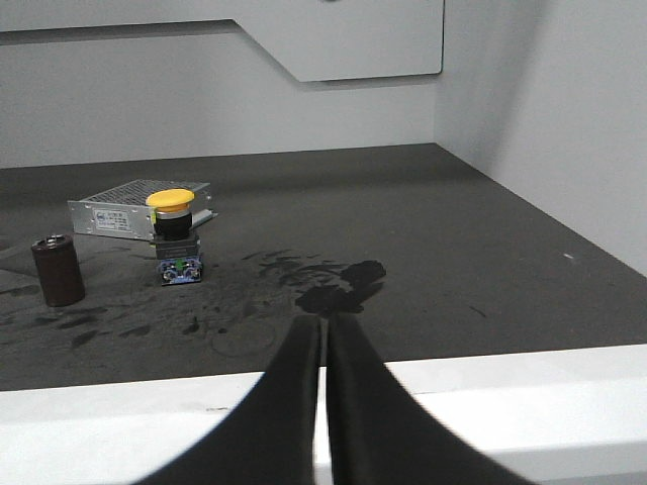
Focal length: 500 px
the yellow button sideways correction = Left by 11.9 centimetres.
